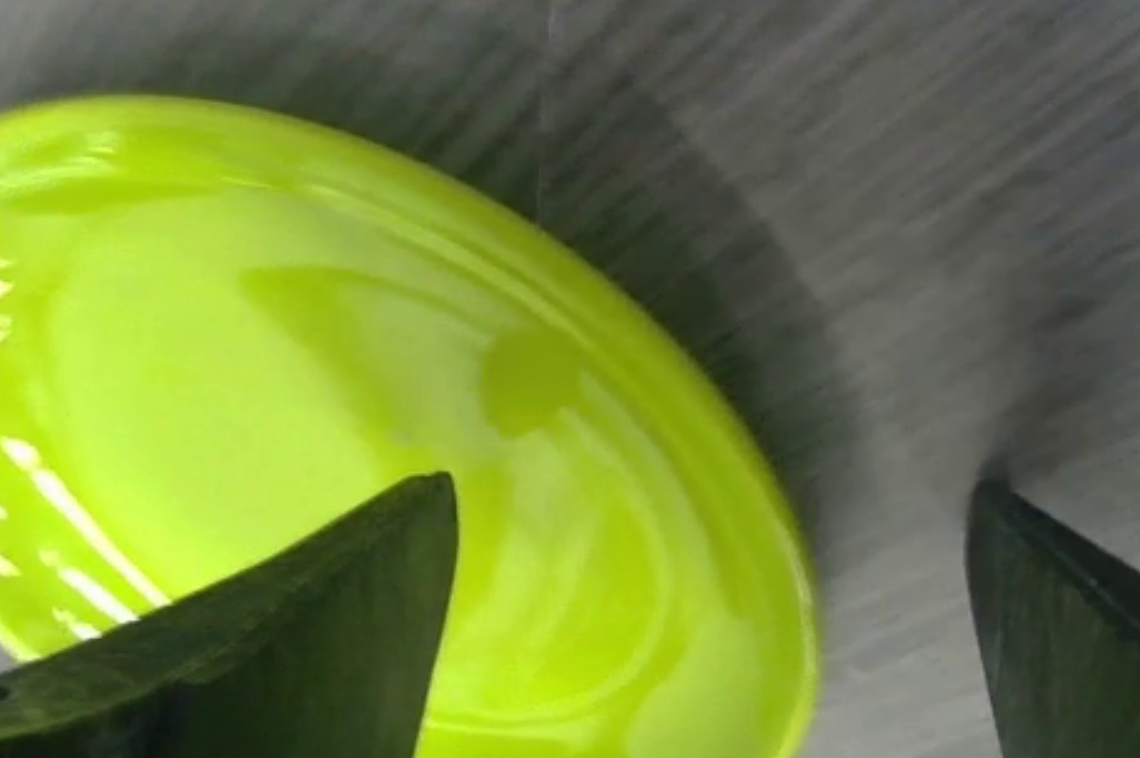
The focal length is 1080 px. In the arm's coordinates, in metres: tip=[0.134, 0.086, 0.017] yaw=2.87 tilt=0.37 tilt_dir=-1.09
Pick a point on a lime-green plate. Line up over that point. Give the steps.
Lime-green plate: pixel (195, 322)
Spot straight below the gripper: (705, 511)
Gap right in the picture ≈ -0.075 m
Gap up in the picture ≈ 0.020 m
Picture right, in the arm's axes = (cos(yaw), sin(yaw)) = (cos(2.87), sin(2.87)) = (-0.963, 0.268)
Picture up, in the arm's axes = (-sin(yaw), cos(yaw)) = (-0.268, -0.963)
Move = gap right · picture right + gap up · picture up = -0.075 · (-0.963, 0.268) + 0.020 · (-0.268, -0.963) = (0.067, -0.039) m
Goal = tip + move = (0.134, 0.086) + (0.067, -0.039) = (0.201, 0.047) m
Distance to move = √(0.067² + (-0.039)²) = 0.078 m
Lined up already (within 0.02 m)? 0.078 ≥ 0.02, so no
